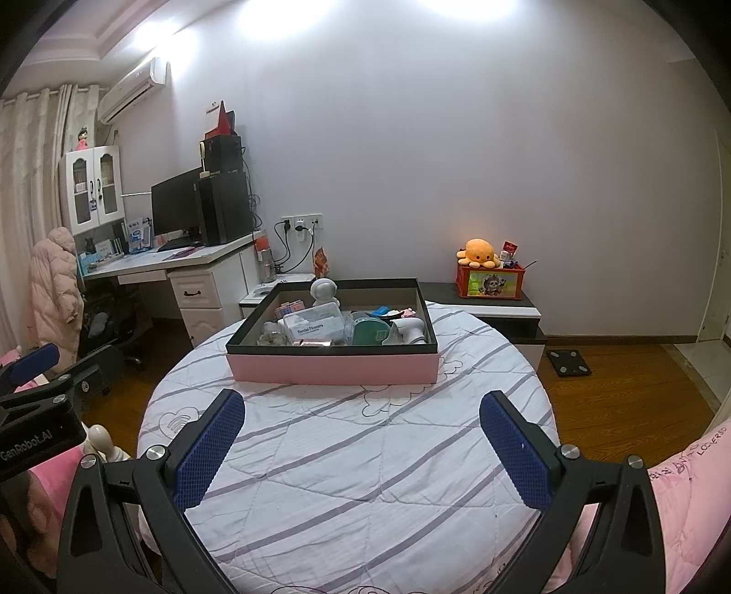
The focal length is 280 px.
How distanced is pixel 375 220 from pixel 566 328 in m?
1.390

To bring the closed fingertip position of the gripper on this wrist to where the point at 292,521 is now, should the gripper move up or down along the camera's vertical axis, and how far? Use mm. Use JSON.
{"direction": "down", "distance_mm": 141}

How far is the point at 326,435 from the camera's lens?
281mm

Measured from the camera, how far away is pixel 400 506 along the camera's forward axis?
198 millimetres

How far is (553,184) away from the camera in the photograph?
1144 mm

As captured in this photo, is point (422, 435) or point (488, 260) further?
point (488, 260)

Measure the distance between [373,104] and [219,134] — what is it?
798 mm

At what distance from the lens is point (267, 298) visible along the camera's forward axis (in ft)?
1.647

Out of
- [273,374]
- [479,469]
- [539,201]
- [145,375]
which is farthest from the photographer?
[145,375]

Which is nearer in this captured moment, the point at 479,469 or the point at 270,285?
the point at 479,469

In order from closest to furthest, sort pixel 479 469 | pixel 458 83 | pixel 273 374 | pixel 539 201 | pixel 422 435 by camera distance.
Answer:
pixel 479 469 → pixel 422 435 → pixel 273 374 → pixel 458 83 → pixel 539 201

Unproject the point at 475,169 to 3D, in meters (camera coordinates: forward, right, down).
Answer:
(1.218, 0.590, -0.737)

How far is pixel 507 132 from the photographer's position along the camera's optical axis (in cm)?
108.6

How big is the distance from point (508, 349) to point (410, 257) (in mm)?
1158

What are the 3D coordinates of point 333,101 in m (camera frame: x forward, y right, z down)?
(1.172, -0.140, -1.118)

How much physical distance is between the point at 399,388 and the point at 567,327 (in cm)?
171.4

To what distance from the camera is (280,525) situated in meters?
0.183

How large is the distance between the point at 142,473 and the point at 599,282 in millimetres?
2019

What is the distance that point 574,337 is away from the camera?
4.852 ft

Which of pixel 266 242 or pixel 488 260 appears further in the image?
pixel 266 242

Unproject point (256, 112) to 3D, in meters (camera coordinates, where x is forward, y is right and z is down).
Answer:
(1.243, -0.599, -1.161)

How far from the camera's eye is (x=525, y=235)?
4.299 feet

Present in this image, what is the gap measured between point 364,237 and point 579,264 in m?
1.310

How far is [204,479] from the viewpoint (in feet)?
0.227

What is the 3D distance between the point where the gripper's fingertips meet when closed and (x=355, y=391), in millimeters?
225

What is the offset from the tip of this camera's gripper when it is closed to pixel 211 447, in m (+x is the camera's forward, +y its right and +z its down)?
(-0.051, -0.051, 0.009)

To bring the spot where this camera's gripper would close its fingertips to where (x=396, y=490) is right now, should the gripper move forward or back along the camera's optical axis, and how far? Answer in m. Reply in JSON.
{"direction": "forward", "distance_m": 0.086}
